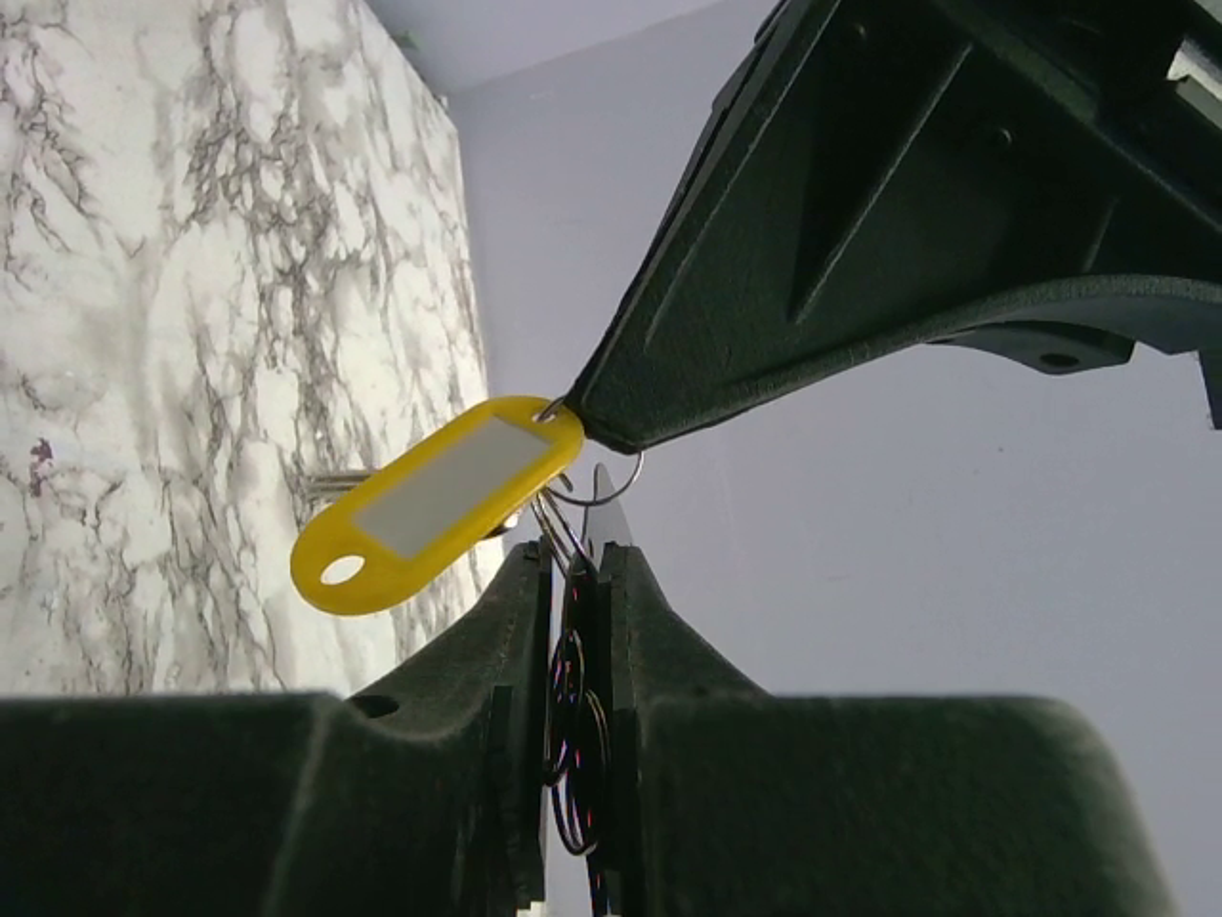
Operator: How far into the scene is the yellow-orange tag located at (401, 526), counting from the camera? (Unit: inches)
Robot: 4.0 in.
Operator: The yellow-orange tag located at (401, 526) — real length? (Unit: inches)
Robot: 1.9 in.
